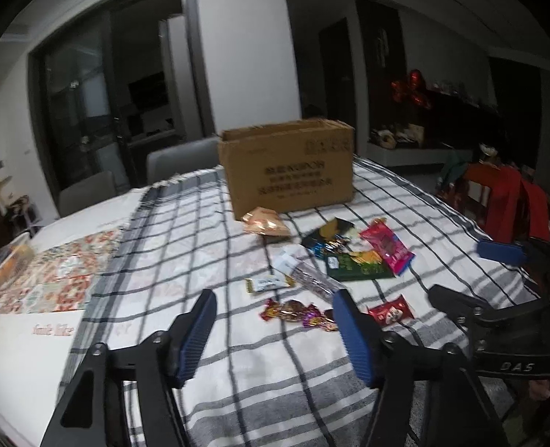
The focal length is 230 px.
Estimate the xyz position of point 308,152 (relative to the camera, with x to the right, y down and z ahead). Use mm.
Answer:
(56, -119, 364)

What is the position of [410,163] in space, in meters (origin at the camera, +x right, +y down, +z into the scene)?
(1.603, -0.726, 2.259)

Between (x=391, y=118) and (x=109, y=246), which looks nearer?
(x=109, y=246)

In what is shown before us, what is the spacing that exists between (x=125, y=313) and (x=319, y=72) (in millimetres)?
3933

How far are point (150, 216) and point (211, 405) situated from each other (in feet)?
1.547

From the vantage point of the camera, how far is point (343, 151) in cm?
37.2

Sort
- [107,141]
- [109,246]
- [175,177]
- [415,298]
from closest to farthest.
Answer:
1. [415,298]
2. [109,246]
3. [175,177]
4. [107,141]

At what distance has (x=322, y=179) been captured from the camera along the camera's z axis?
39.4 cm

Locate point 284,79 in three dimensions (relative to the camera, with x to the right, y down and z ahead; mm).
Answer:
(63, -986, 1311)

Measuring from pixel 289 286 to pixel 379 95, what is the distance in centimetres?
275.2

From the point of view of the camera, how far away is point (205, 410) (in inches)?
5.34

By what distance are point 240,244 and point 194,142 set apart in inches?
24.58

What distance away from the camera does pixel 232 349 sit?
0.641ft

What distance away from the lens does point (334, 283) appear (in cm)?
24.4

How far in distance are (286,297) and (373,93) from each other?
8.949 feet

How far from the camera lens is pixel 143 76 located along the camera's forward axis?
2.556 metres

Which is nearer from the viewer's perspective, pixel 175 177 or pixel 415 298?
pixel 415 298

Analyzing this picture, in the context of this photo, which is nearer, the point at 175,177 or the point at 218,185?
the point at 218,185

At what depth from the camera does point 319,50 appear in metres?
2.826

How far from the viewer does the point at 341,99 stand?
2807 mm

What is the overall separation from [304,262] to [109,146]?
1796 mm

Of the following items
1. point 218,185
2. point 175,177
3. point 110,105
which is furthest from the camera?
point 110,105

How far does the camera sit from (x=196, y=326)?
0.270ft
